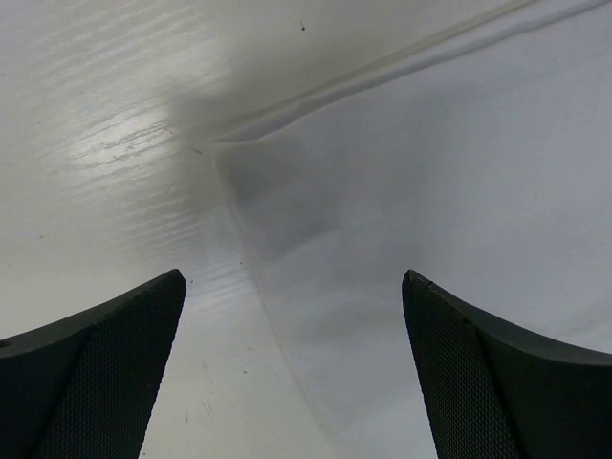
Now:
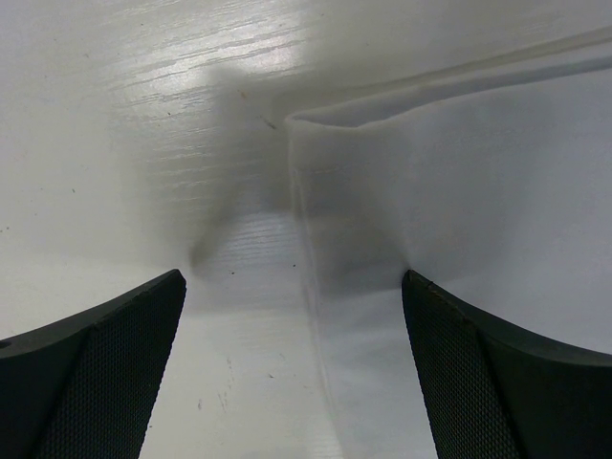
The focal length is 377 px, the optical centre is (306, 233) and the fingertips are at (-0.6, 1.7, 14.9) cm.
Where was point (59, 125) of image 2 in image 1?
[23, 183]
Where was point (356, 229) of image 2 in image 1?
[282, 222]
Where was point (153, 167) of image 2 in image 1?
[109, 202]
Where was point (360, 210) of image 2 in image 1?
[281, 205]
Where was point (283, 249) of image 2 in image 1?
[229, 250]
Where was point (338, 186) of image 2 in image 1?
[258, 188]
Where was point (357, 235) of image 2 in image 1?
[284, 227]
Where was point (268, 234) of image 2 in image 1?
[213, 239]
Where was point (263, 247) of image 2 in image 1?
[212, 252]
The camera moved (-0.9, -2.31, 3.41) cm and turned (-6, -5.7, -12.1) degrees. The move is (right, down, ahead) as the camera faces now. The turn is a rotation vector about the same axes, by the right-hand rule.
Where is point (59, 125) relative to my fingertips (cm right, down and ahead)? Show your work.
In image 1: (23, 183)
Lens distortion: small
Corrected for the turn = (23, 183) rotated by (6, 5.7, 12.1) degrees = (91, 94)
Shift in x = 91 - 59 = 32 px
Pixels from centre = 91 - 306 = -215 px
Depth = (focal length * move right - pixels from centre * move ahead) / shift = (377 * (-0.9) - (-215) * 3.41) / 32 = (-339.3 - (-733.15)) / 32 = 393.85 / 32 = 12.3 cm
Right of the camera: about -8.2 cm
Down from the camera: about -3.6 cm
Offset = (right, down, depth) - fingertips = (-8.2, -3.6, 12.3) - (-0.6, 1.7, 14.9) = (-7.6, -5.3, -2.6) cm
Between the fingers? no
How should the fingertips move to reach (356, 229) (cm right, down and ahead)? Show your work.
In image 1: (282, 222)
Lens distortion: small
Corrected for the turn = (282, 222) rotated by (6, 5.7, 12.1) degrees = (326, 182)
Shift in y = 182 - 229 = -47 px
Pixels from centre = 182 - 233 = -51 px
Depth = (focal length * move down - pixels from centre * move ahead) / shift = (377 * (-2.31) - (-51) * 3.41) / (-47) = (-870.87 - (-173.91)) / (-47) = -696.96 / (-47) = 14.8 cm
Right of the camera = (x - centre x) * depth / focal length = (356 - 306) * 14.8 / 377 = 2.0 cm
Down from the camera = (y - centre y) * depth / focal length = (229 - 233) * 14.8 / 377 = -0.2 cm
Offset = (right, down, depth) - fingertips = (2.0, -0.2, 14.8) - (-0.6, 1.7, 14.9) = (2.6, -1.9, -0.1) cm
Between the fingers? maybe
